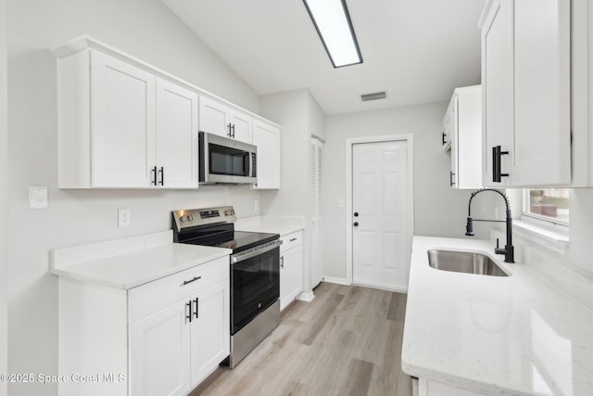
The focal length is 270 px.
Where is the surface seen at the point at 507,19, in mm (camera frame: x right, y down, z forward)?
(819, -691, 1063)

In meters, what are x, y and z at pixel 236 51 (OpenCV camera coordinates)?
(-0.63, -1.54, 2.87)

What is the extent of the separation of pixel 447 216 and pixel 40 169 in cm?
391

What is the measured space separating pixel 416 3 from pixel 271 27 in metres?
1.24

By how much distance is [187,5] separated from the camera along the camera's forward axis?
2.35 meters

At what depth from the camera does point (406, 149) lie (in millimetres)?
3703

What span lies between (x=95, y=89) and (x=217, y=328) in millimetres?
1717

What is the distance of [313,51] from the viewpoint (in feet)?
9.13

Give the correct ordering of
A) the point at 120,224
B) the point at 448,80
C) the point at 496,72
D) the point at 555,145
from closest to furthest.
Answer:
the point at 555,145, the point at 496,72, the point at 120,224, the point at 448,80

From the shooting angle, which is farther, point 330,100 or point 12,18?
point 330,100

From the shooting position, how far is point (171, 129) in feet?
6.66

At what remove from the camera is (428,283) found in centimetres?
140

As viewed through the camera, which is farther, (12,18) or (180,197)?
(180,197)

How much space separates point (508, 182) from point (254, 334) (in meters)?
2.18

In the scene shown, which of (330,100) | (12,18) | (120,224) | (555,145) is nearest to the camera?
(555,145)

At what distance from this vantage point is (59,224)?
162 cm

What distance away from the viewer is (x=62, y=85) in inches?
63.5

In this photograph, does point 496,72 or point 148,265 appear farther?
point 148,265

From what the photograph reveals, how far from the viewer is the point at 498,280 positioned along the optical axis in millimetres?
1462

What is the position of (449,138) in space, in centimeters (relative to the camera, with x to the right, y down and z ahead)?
(143, -55, 256)

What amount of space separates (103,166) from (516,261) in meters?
2.72

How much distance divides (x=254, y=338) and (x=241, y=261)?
0.73 metres

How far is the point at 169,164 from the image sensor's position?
2010 millimetres
